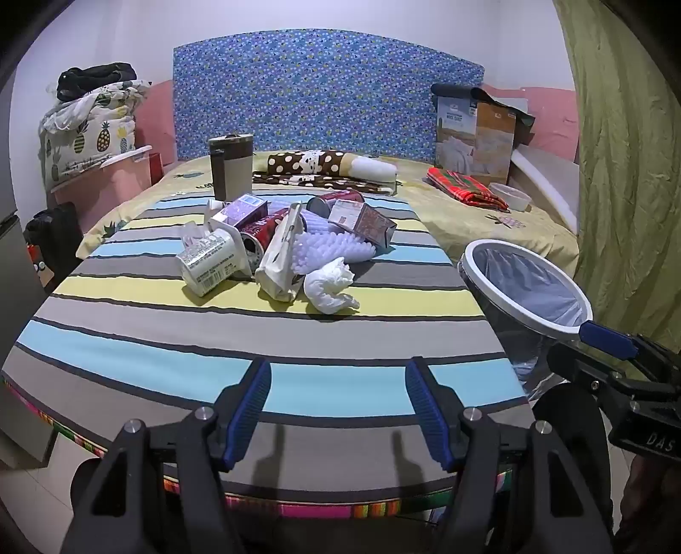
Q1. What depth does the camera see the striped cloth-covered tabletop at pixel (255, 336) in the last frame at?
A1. Approximately 20.5 cm.

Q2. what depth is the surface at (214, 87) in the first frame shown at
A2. Approximately 103.2 cm.

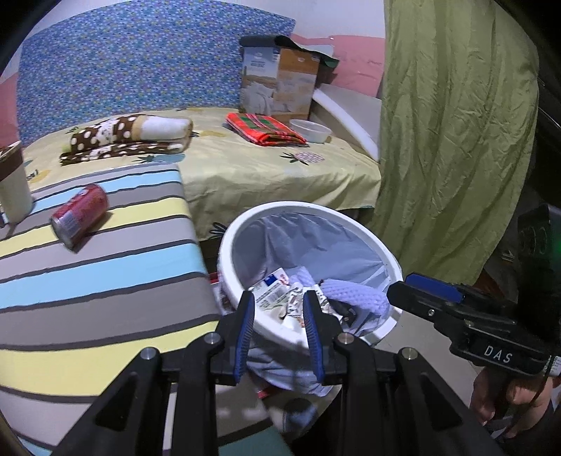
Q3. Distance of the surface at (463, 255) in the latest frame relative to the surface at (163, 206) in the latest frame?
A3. Approximately 108.5 cm.

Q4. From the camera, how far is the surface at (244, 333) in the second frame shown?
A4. Approximately 8.6 cm.

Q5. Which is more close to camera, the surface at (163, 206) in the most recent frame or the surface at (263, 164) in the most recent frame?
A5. The surface at (163, 206) in the most recent frame.

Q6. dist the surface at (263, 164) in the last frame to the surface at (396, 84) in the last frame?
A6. Approximately 73.1 cm.

